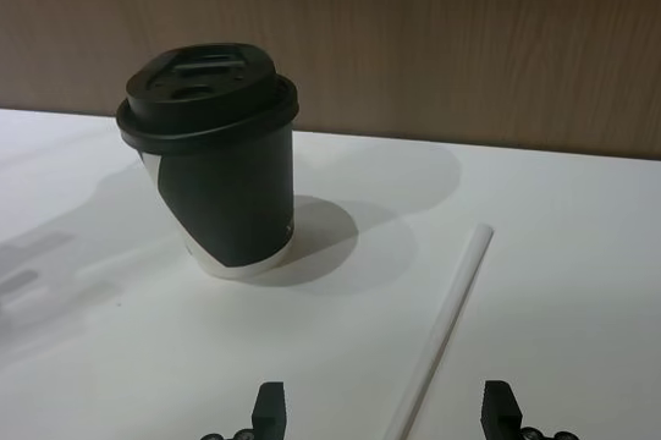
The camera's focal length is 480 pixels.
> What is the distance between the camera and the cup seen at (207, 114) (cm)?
It's 20.6 centimeters away.
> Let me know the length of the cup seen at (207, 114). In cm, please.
11.8 centimeters or so.
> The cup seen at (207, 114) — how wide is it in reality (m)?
Best guess: 0.078 meters.
